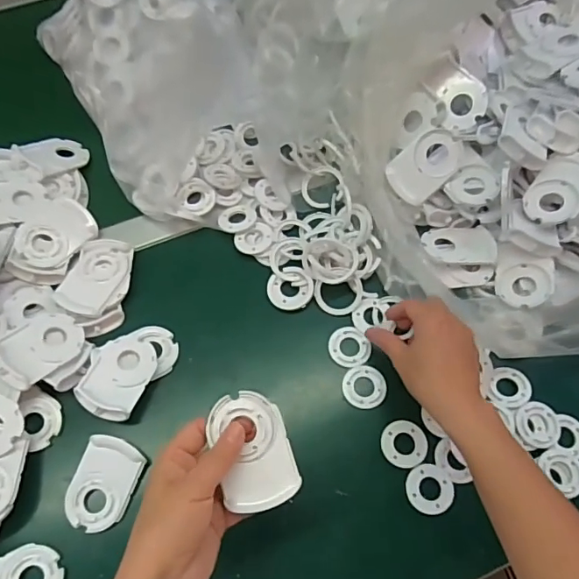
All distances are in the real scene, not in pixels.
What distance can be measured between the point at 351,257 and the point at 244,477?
26.5 centimetres

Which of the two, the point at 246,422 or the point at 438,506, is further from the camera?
the point at 438,506

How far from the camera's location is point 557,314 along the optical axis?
53.6 cm

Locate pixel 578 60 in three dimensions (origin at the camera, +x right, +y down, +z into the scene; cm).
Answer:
(33.2, -26.3, 59.4)

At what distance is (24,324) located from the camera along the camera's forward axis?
1.626 ft

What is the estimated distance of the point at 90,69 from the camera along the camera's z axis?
606 mm

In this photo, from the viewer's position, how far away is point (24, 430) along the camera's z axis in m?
0.459

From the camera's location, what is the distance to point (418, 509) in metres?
0.459

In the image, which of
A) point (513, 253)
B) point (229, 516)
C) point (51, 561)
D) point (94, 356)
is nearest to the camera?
point (229, 516)

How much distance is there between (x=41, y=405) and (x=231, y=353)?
7.60 inches

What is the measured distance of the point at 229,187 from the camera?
0.603 m

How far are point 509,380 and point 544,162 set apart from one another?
24.1 centimetres

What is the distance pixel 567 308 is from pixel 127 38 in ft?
1.924

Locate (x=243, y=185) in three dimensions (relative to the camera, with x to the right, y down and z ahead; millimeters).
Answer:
(-55, -125, 611)

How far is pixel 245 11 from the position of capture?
65.4 centimetres

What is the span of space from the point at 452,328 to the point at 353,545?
220 millimetres

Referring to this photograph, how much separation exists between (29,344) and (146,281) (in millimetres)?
134

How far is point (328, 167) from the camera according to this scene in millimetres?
609

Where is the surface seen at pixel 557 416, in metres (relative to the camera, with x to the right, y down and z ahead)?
(0.270, 0.129, 0.503)

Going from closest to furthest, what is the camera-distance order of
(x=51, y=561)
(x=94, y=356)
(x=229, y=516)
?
1. (x=229, y=516)
2. (x=51, y=561)
3. (x=94, y=356)

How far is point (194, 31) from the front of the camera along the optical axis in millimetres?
604

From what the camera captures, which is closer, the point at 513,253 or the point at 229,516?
the point at 229,516
